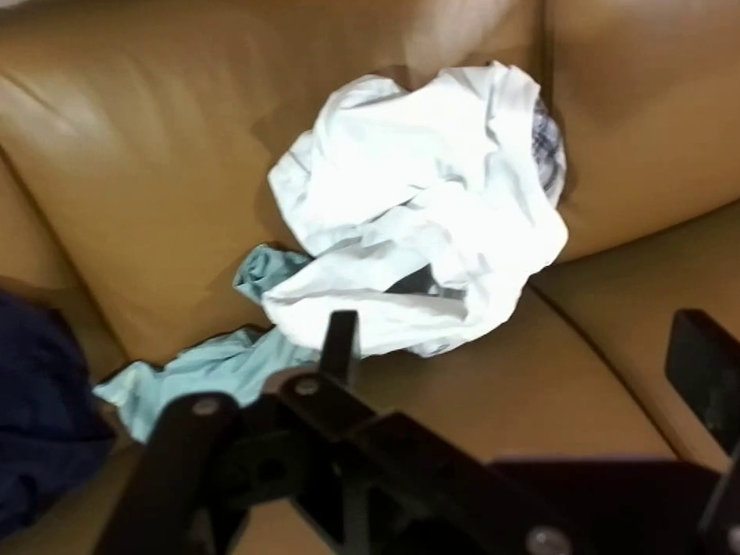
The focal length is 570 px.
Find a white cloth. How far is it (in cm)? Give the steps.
Location: (404, 183)
Edge pixels: (289, 226), (548, 200)
Apparent size = sqrt((548 - 289)^2 + (226 - 200)^2) = 260 px
True size ≈ 26.4 cm
Distance = focal length * true size / apparent size = 570 * 26.4 / 260 = 57.9 cm
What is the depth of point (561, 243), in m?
0.595
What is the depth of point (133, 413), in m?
0.690
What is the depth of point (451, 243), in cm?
55.7
